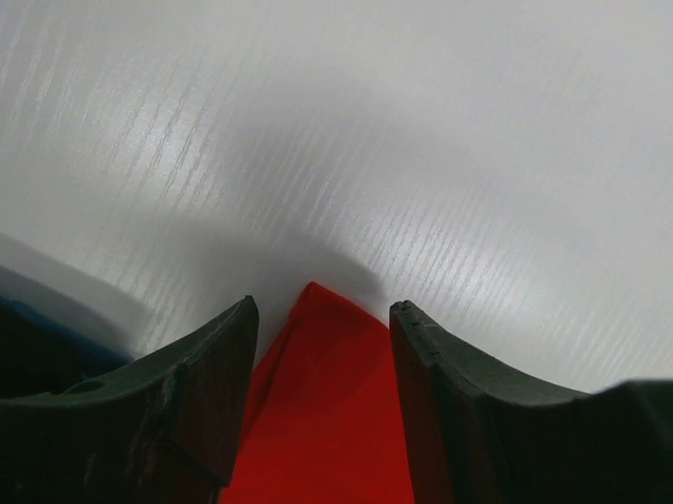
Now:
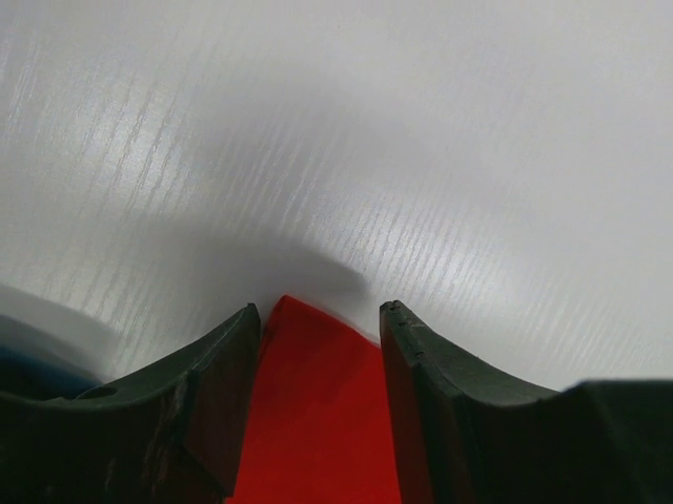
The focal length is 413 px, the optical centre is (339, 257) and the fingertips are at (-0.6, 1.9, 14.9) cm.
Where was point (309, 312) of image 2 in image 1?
[334, 302]
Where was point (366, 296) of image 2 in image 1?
[392, 289]
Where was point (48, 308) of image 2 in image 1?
[87, 280]
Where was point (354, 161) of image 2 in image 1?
[383, 159]
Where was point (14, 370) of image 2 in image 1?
[53, 337]
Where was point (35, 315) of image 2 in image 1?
[74, 287]
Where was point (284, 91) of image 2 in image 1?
[313, 94]
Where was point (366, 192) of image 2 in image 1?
[395, 188]
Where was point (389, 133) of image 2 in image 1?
[419, 134]
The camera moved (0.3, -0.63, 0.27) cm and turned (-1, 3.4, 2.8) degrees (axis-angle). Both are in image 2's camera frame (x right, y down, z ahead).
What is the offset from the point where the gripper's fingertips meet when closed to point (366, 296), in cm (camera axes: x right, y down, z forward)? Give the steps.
Match in image 1: (392, 289)
Lens distortion: small
Without the rotation = (392, 289) rotated by (1, -3.4, -2.8) degrees = (369, 280)
Disparity in y = 280 - 296 = -16 px
Pixels from centre = 280 - 257 = 23 px
Depth = (focal length * move down - pixels from centre * move ahead) / disparity = (413 * (-0.63) - 23 * 0.27) / (-16) = (-260.19 - 6.21) / (-16) = -266.4 / (-16) = 16.6 cm
Right of the camera = (x - centre x) * depth / focal length = (366 - 339) * 16.6 / 413 = 1.1 cm
Down from the camera = (y - centre y) * depth / focal length = (296 - 257) * 16.6 / 413 = 1.6 cm
From the fingertips = (right, down, depth) - fingertips = (1.1, 1.6, 16.6) - (-0.6, 1.9, 14.9) = (1.7, -0.3, 1.7) cm
If I closed now, would that point be between the fingertips? maybe
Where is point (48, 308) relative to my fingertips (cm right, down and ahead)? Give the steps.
Match in image 1: (87, 280)
Lens distortion: small
Without the rotation = (87, 280) rotated by (1, -3.4, -2.8) degrees = (54, 287)
Disparity in y = 287 - 308 = -21 px
Pixels from centre = 287 - 257 = 30 px
Depth = (focal length * move down - pixels from centre * move ahead) / disparity = (413 * (-0.63) - 30 * 0.27) / (-21) = (-260.19 - 8.1) / (-21) = -268.29 / (-21) = 12.8 cm
Right of the camera = (x - centre x) * depth / focal length = (48 - 339) * 12.8 / 413 = -9.0 cm
Down from the camera = (y - centre y) * depth / focal length = (308 - 257) * 12.8 / 413 = 1.6 cm
From the fingertips = (right, down, depth) - fingertips = (-9.0, 1.6, 12.8) - (-0.6, 1.9, 14.9) = (-8.4, -0.3, -2.1) cm
If I closed now, would that point be between the fingertips? no
